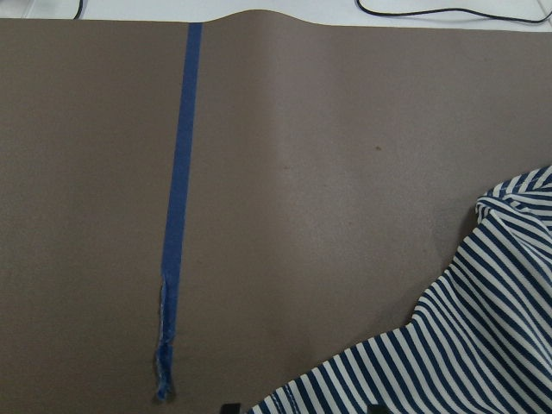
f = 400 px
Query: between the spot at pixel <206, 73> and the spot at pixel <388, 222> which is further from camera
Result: The spot at pixel <206, 73>
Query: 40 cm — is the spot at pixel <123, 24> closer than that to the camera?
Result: Yes
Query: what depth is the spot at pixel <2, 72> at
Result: About 27 cm
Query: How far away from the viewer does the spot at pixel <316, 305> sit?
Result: About 20 cm
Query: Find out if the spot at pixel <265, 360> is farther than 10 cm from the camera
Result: Yes
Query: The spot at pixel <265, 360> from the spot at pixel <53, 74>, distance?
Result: About 23 cm
